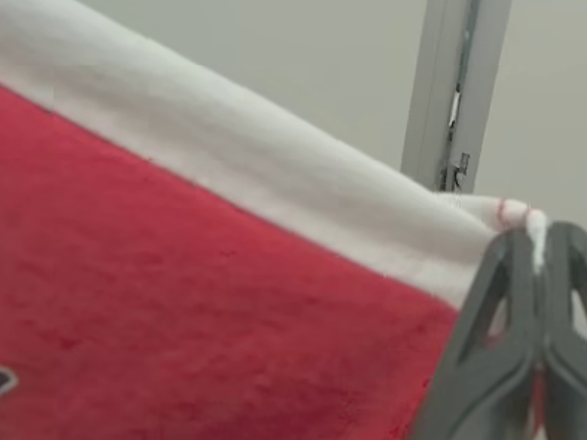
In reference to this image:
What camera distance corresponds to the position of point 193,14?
29.92 inches

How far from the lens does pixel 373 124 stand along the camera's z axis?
68.9 cm

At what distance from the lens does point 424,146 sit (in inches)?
26.40

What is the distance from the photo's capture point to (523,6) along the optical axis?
58.6cm
